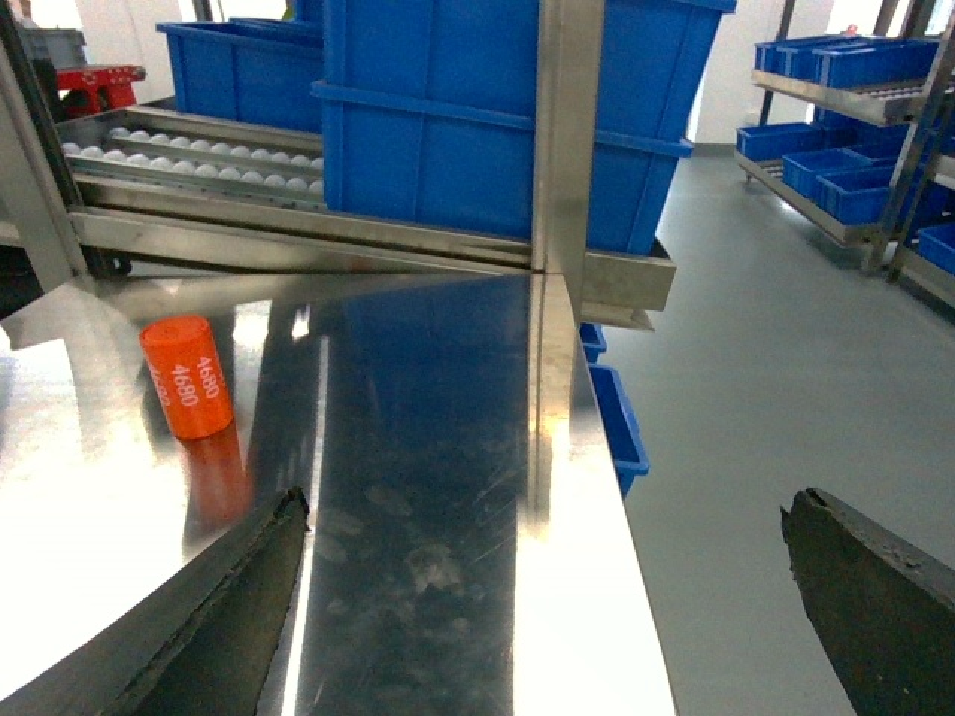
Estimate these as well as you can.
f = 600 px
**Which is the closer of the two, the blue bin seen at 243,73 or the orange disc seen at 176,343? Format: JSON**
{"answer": "orange disc"}

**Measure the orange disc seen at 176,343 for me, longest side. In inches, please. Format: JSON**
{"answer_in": 3.6}

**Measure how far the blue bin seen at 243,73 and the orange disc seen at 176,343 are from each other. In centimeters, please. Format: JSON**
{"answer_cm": 95.0}

